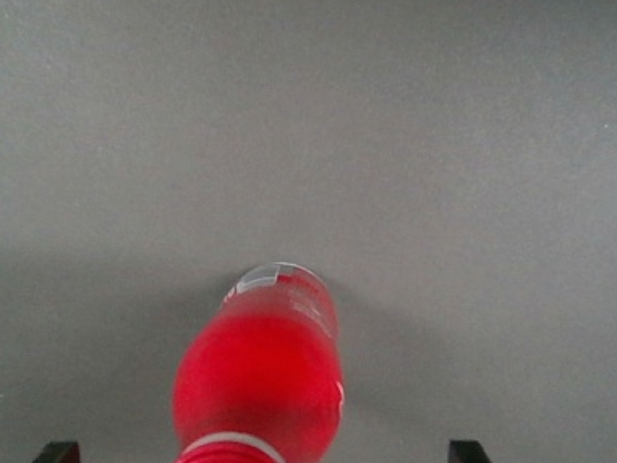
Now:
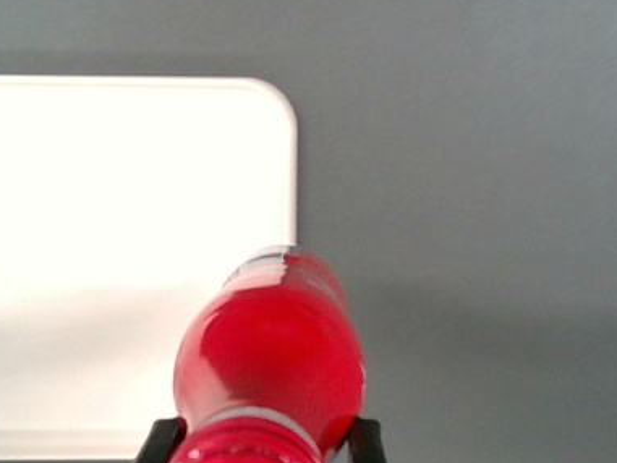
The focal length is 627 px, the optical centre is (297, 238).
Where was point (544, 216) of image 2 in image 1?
hidden
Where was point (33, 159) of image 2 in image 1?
out of view
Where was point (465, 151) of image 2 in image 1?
[83, 343]
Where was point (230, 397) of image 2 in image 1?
moved
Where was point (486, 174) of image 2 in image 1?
[114, 378]
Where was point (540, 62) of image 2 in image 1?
[199, 226]
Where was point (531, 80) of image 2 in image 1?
[186, 250]
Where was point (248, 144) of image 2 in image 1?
out of view
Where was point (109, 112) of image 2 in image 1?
out of view
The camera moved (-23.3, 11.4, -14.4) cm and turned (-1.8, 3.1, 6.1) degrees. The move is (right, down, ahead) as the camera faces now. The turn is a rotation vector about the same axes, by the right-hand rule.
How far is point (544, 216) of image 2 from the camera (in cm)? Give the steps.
Same point in image 1: hidden, so can't triangulate
Depth ≈ 45.2 cm
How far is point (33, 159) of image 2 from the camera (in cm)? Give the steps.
Same point in image 1: out of view, so can't triangulate
Depth ≈ 42.1 cm
